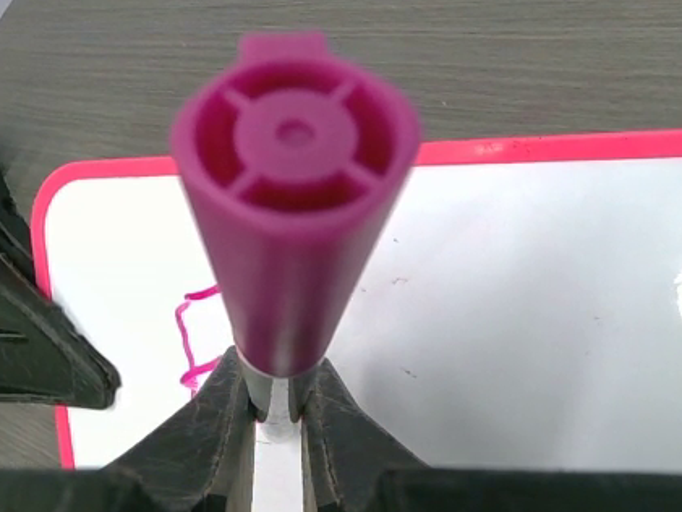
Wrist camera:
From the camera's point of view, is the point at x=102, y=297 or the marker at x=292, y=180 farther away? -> The point at x=102, y=297.
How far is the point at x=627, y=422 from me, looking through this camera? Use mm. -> 161mm.
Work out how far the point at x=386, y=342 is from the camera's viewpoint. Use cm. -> 17.9cm.
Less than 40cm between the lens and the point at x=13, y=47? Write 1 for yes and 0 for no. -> 0
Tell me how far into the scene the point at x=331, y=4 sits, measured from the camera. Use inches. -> 18.8in.
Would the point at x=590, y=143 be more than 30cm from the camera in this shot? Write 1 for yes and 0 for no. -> 0
